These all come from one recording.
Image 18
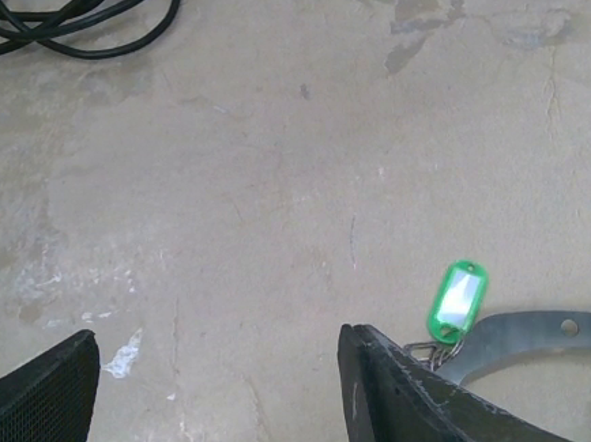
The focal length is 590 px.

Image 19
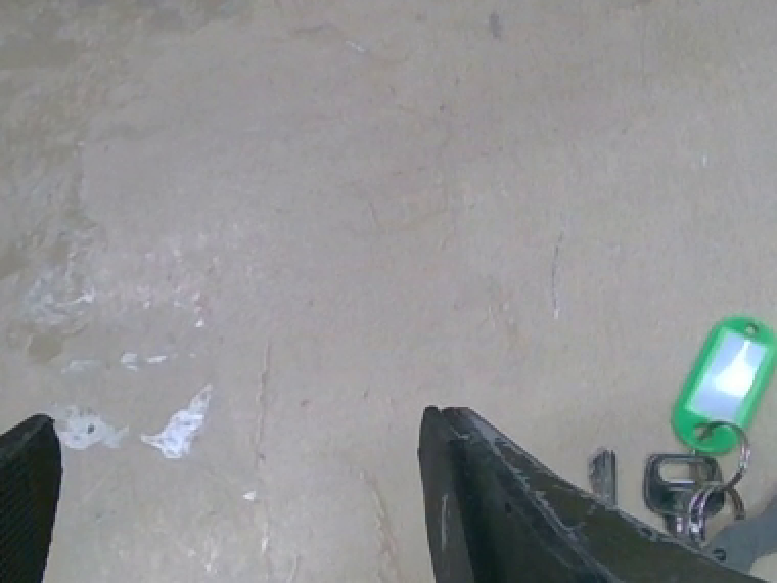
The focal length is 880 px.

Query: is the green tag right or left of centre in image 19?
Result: right
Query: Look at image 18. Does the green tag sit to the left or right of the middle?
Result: right
